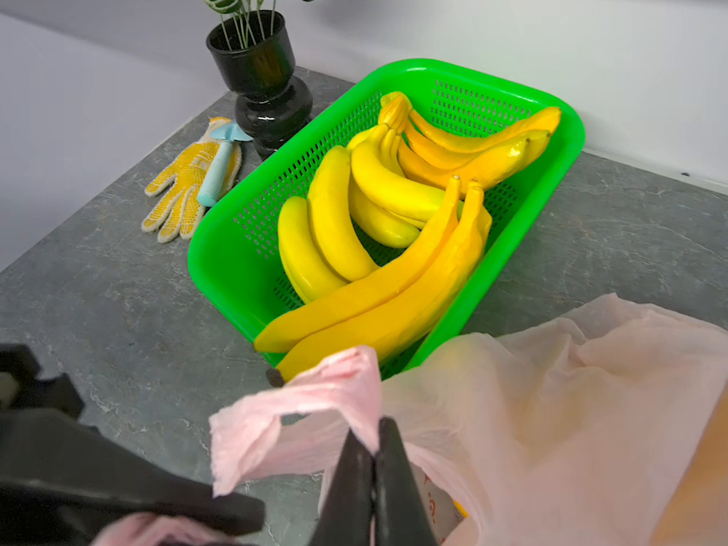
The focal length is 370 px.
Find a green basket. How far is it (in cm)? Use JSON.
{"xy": [462, 99], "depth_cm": 45.6}
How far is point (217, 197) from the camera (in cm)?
50.3
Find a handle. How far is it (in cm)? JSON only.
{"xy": [212, 185], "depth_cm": 50.5}
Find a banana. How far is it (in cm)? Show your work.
Position in the image: (367, 293)
Opposite edges: (279, 352), (455, 213)
Size in pixels = √((455 - 279)² + (352 - 213)²) = 224 px
Physical size ≈ 17.0 cm
Depth = focal length × physical size / size in pixels = 370 × 17.0 / 224 = 28.1 cm
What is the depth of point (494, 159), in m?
0.340
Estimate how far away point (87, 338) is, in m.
0.432
